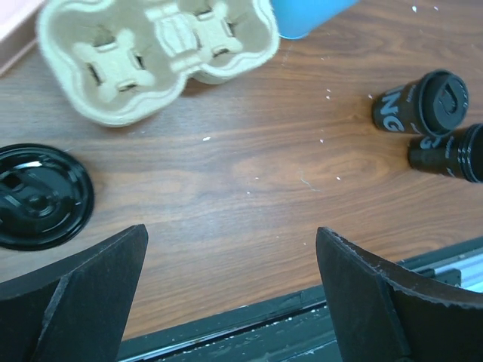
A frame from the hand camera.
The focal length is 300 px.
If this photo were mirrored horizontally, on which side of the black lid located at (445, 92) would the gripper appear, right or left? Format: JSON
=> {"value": "right"}
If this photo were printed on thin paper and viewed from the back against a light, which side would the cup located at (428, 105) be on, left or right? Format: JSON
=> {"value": "left"}
